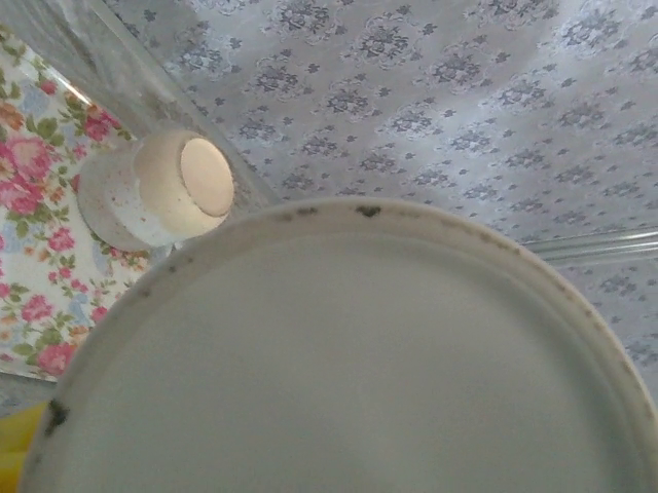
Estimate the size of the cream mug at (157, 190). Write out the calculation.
Real span ≈ 12.1 cm
Endpoints: (83, 217), (228, 165)
Span in the image = √((228 − 83)² + (217 − 165)²) = 154 px
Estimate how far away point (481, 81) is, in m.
0.45
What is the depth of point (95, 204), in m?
0.31
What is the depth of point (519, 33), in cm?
40.2
